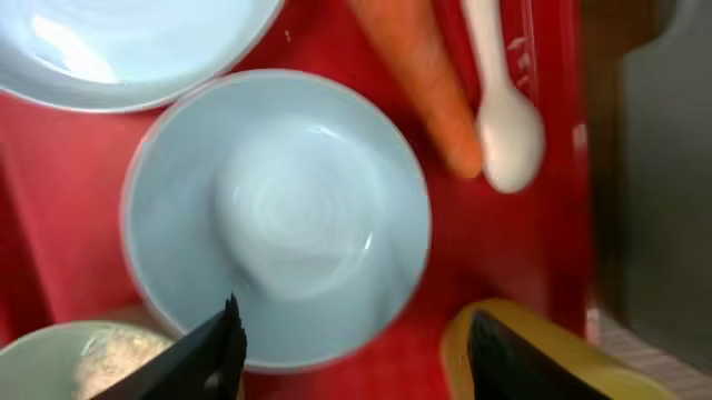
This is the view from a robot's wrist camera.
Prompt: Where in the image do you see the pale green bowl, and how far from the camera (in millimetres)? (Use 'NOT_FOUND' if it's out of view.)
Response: (101, 361), 188 millimeters

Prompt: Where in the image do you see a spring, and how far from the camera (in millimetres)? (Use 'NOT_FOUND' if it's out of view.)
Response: NOT_FOUND

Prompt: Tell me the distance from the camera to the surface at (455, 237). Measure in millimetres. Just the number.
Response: 194

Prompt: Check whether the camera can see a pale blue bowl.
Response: Yes.

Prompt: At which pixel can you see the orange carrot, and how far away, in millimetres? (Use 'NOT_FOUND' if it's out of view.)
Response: (417, 78), 159 millimeters

